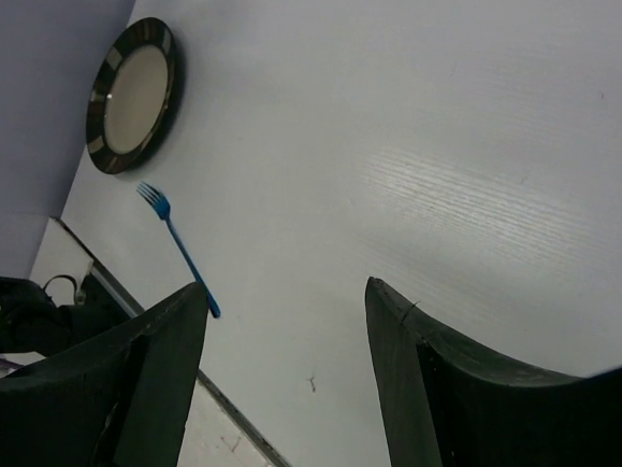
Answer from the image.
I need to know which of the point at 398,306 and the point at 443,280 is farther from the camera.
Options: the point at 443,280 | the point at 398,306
the point at 443,280
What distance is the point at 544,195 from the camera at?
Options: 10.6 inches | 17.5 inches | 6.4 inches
10.6 inches
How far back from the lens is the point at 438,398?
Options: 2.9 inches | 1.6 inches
2.9 inches
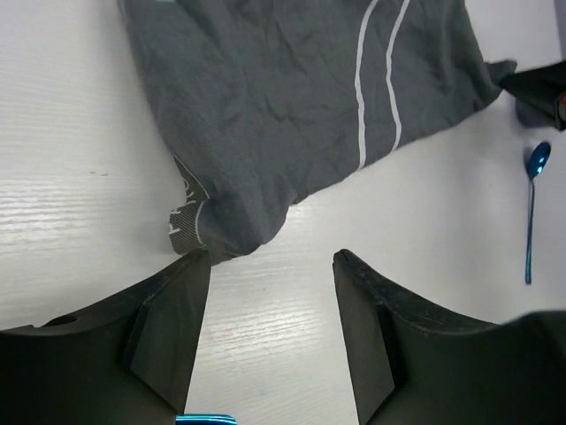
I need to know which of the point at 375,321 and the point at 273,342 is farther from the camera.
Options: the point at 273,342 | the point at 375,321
the point at 273,342
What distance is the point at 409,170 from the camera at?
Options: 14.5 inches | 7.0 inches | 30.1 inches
14.5 inches
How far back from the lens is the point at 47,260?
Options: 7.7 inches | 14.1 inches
7.7 inches
